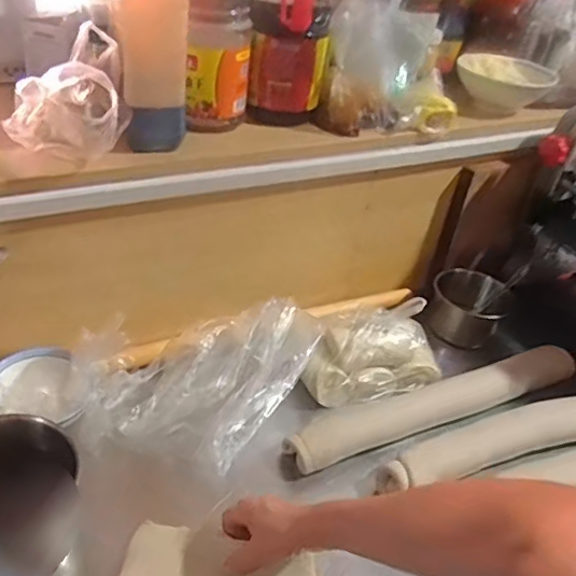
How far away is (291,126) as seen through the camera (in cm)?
91.7

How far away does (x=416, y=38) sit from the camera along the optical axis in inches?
40.64

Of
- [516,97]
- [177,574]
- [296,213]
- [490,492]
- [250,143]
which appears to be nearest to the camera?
[490,492]

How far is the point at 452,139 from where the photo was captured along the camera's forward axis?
3.282 ft

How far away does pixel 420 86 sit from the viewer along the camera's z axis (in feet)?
3.130

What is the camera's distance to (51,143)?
2.412 ft

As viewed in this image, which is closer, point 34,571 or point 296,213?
point 34,571

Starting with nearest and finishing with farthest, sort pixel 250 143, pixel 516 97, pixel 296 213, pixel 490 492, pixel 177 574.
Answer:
pixel 490 492, pixel 177 574, pixel 250 143, pixel 296 213, pixel 516 97

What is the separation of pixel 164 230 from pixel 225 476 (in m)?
0.342

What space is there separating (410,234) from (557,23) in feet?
1.758

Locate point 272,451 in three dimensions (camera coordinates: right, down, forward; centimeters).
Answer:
(-2.2, 22.2, 82.0)

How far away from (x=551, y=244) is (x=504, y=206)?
0.138 metres

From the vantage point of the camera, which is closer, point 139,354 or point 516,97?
point 139,354

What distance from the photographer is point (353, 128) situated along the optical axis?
2.953ft

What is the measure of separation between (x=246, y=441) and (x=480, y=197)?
61.5 cm

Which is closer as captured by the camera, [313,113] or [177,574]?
[177,574]

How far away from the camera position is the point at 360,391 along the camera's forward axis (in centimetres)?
89.5

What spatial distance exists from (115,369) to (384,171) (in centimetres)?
49.8

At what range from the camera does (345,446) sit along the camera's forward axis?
828 mm

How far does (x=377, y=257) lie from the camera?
107.5cm

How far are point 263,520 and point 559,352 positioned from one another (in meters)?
0.591

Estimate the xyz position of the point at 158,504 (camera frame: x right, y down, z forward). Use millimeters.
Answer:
(-190, 317, 874)

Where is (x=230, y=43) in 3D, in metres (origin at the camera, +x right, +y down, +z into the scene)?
(-0.080, -0.336, 0.851)
